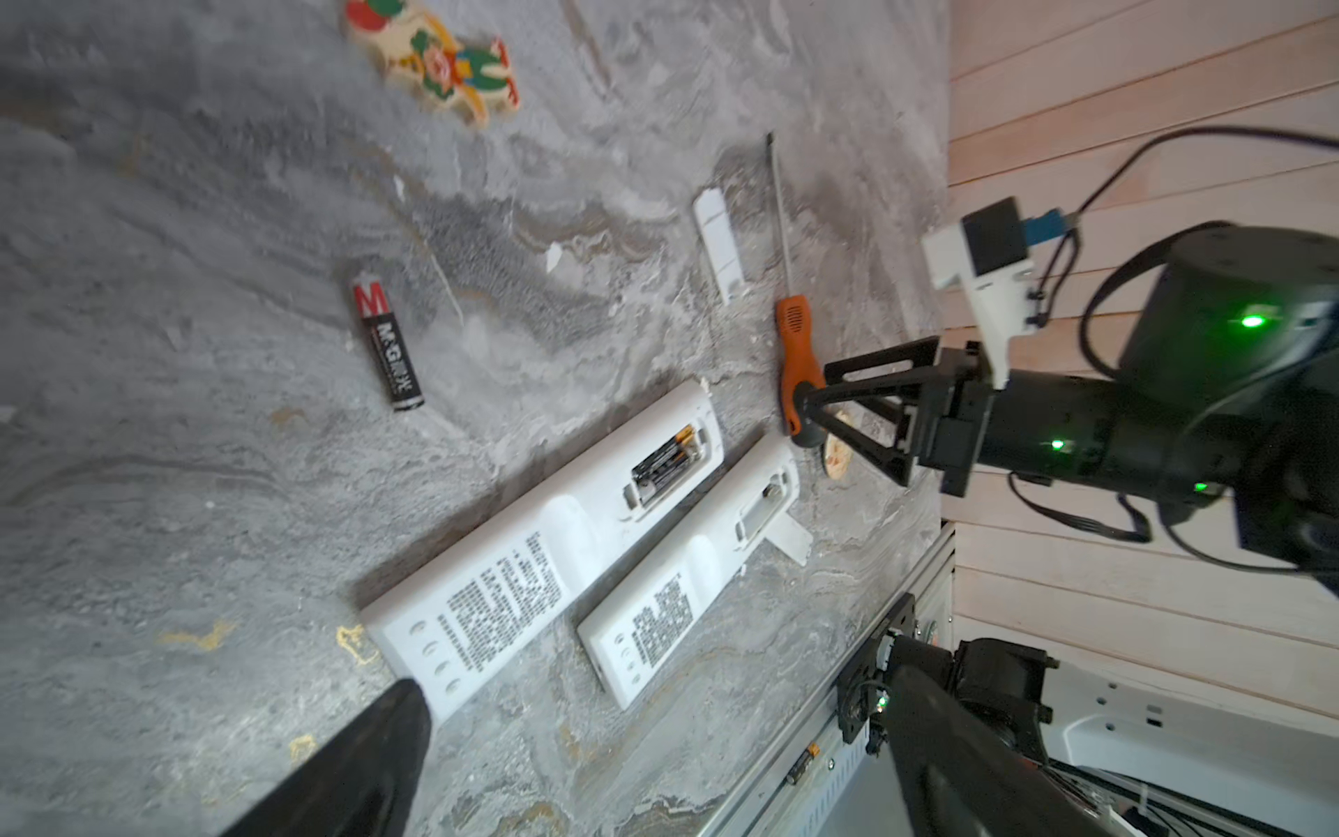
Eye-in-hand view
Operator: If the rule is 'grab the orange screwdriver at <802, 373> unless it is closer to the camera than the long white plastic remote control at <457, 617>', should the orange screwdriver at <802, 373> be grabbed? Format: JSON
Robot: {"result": "yes"}
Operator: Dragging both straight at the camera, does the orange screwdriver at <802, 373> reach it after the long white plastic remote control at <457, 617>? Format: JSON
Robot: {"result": "yes"}
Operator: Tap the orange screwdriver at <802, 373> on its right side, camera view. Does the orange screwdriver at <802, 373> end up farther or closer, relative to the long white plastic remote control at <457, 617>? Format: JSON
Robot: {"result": "closer"}
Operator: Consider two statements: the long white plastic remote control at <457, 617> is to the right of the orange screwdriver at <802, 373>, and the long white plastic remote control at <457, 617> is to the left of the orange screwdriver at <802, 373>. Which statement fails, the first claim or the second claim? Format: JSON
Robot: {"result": "the first claim"}
